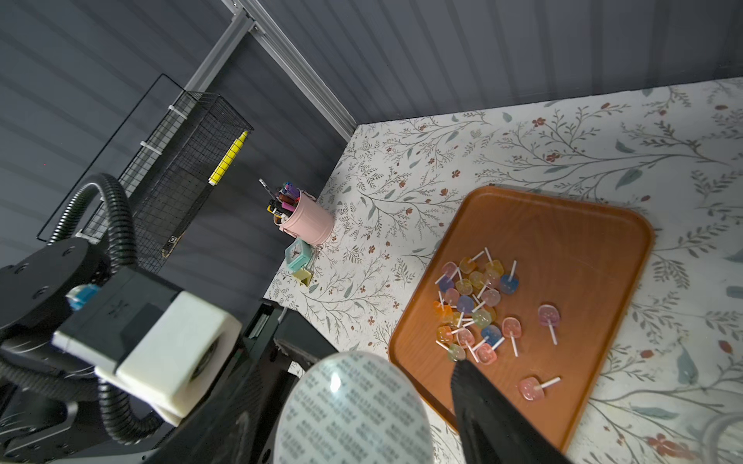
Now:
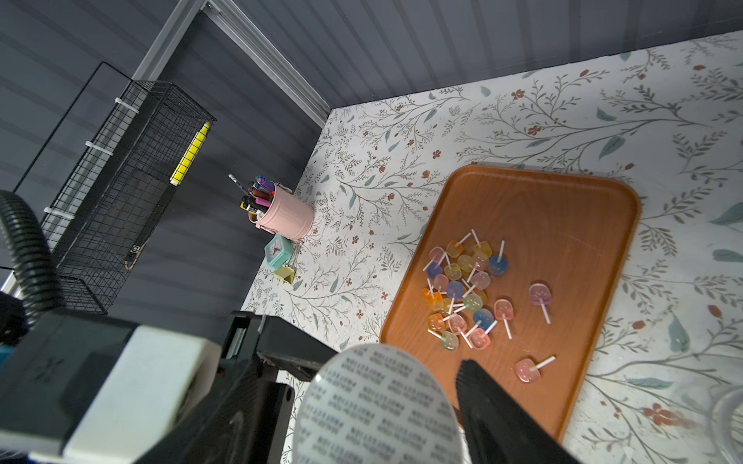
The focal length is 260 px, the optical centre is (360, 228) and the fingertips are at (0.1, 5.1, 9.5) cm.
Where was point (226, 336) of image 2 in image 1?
[252, 319]
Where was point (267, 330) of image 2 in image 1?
[285, 321]
